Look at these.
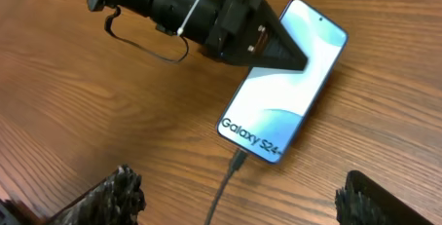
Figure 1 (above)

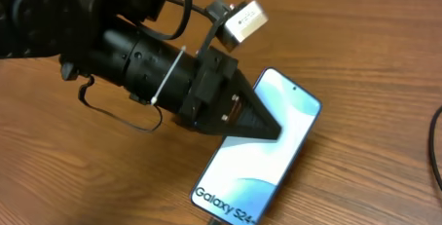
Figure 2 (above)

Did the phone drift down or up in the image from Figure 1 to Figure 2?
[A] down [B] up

[A] down

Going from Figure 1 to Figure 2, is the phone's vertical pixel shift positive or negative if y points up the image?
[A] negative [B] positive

[A] negative

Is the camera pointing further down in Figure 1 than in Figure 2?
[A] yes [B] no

[A] yes

